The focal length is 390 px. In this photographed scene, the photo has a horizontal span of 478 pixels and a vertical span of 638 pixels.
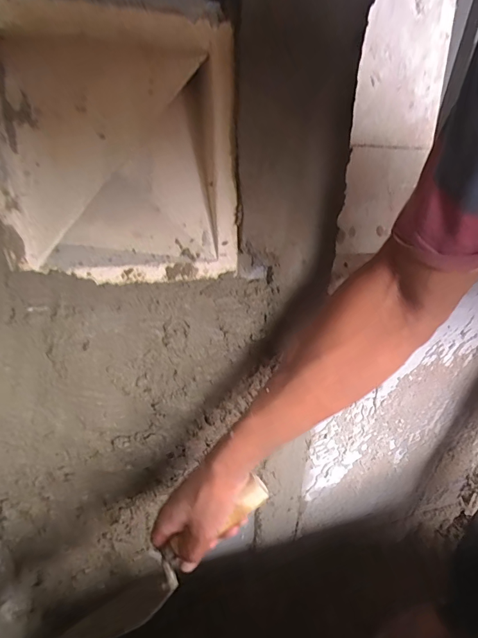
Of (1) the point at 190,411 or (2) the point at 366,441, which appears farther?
(2) the point at 366,441

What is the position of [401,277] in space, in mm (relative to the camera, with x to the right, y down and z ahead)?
(133, -31, 307)

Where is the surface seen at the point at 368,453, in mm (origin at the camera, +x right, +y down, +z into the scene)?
(227, 235, 619)

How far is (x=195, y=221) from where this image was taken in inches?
15.60

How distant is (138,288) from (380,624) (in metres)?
0.76

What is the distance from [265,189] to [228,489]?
0.29m

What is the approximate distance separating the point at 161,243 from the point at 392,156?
49.3cm

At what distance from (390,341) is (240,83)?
0.23 meters

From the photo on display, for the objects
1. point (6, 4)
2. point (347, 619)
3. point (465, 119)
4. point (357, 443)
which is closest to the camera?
point (465, 119)

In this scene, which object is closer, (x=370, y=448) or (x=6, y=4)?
(x=6, y=4)

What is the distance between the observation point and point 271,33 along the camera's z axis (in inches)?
12.94

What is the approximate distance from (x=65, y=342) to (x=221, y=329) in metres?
0.15

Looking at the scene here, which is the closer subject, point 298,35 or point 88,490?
point 298,35

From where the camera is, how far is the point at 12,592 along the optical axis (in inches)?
19.64

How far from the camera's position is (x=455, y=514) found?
2.656 feet

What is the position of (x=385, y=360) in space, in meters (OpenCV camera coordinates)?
(0.133, 0.039, 0.333)

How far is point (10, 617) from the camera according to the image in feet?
1.58

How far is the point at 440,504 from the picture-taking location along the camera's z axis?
77.7 cm

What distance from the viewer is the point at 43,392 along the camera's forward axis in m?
0.42

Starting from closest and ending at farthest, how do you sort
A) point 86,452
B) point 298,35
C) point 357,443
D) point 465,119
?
1. point 465,119
2. point 298,35
3. point 86,452
4. point 357,443

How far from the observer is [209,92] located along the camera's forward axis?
35.5 centimetres

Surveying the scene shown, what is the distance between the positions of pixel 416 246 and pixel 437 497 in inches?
28.80

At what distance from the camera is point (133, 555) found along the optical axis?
57.3 centimetres
